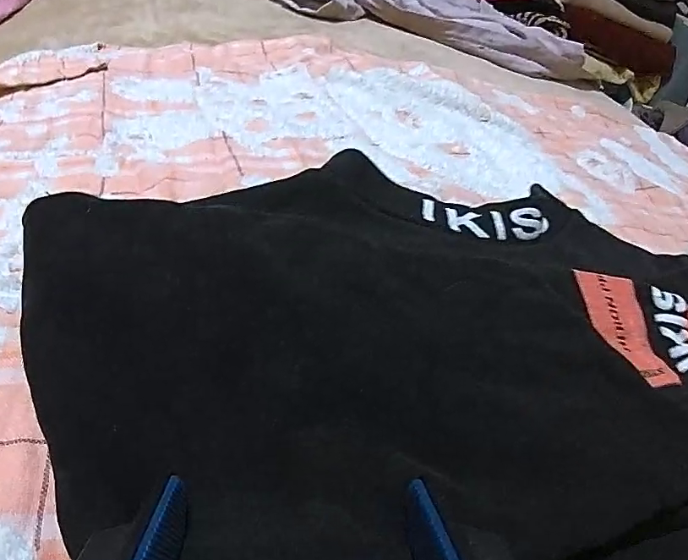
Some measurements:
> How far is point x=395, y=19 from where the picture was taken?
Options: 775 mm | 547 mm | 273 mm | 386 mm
775 mm
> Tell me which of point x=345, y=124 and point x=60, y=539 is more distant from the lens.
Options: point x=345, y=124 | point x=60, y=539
point x=345, y=124
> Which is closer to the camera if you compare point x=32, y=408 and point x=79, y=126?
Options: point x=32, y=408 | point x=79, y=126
point x=32, y=408
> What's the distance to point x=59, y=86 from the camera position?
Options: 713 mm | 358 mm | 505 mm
358 mm
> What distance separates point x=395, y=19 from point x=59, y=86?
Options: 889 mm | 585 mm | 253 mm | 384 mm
585 mm
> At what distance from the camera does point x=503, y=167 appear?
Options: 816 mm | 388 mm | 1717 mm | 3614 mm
388 mm
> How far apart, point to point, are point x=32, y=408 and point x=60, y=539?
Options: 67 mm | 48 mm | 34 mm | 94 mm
48 mm
